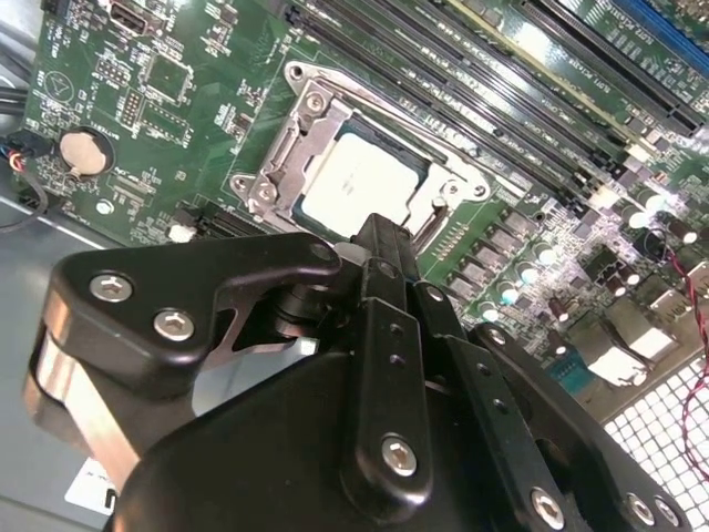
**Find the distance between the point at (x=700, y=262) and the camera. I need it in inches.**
It's roughly 7.8 in from the lens.

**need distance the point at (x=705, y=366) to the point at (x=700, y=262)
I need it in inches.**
Looks like 1.8 in.

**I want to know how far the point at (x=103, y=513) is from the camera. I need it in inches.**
Its depth is about 5.4 in.

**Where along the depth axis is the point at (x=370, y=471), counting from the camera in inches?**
Close to 2.3 in.

